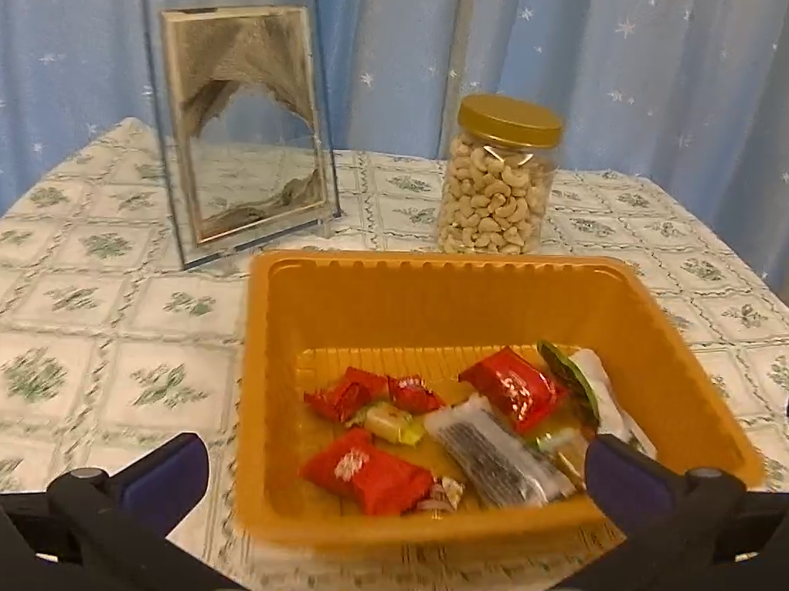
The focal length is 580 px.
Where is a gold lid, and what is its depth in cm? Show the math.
Location: (496, 118)
Endpoints: (459, 110), (561, 133)
Size in the image = sqrt((561 - 459)**2 + (133 - 110)**2) = 105 px
True size ~ 9.0 cm
Distance = focal length * true size / size in the image = 580 * 9.0 / 105 = 49.7 cm
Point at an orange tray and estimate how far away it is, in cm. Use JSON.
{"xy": [393, 314], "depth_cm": 39.7}
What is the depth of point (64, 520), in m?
0.077
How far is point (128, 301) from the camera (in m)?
0.411
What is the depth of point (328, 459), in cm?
30.2
